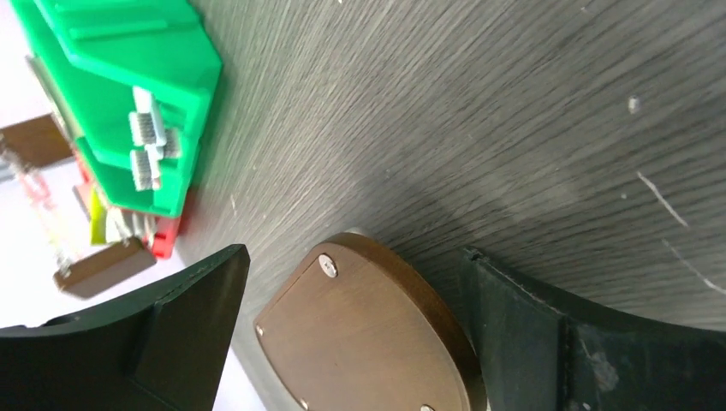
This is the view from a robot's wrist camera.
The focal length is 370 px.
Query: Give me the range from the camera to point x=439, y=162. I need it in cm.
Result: 12.2 centimetres or so.
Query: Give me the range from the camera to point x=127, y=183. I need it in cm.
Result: 26.7 centimetres or so.
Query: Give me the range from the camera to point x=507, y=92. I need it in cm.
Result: 9.7 centimetres or so.
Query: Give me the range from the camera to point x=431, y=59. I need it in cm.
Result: 10.8 centimetres or so.
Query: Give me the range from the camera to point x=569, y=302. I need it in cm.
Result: 8.8 centimetres or so.
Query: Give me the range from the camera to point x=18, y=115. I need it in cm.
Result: 58.2 centimetres or so.
